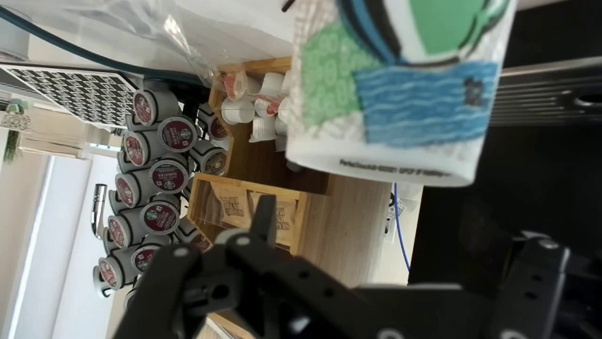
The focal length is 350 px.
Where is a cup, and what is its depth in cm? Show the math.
Location: (264, 124)
Endpoints: (262, 117), (262, 141)
Apparent span = 141 - 117 = 24 px
Physical span ~ 2.8 cm
Depth = focal length * physical span / apparent span = 350 * 2.8 / 24 = 40.8 cm
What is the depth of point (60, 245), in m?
2.690
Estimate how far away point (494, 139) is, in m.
0.312
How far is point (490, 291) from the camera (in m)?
0.303
